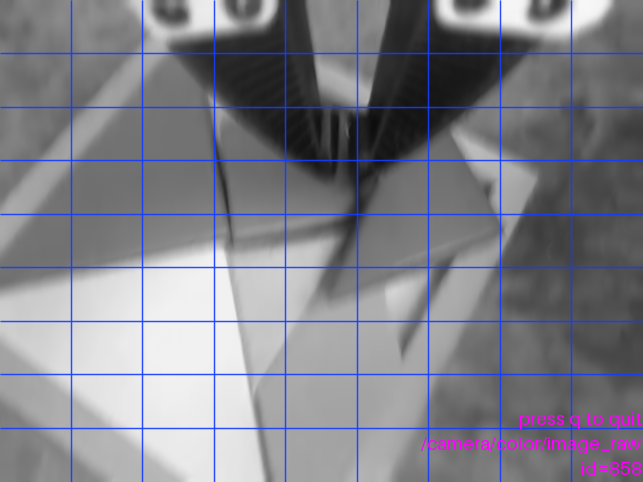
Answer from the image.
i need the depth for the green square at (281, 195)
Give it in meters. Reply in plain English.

0.118 meters, roughly.

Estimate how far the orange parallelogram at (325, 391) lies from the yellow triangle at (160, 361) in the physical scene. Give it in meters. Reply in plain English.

Roughly 0.040 meters.

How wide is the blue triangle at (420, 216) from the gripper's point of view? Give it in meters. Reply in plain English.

Around 0.024 meters across.

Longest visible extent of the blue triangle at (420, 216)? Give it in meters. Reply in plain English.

0.040 meters, roughly.

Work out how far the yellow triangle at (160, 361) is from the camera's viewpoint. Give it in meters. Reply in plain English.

0.110 meters or so.

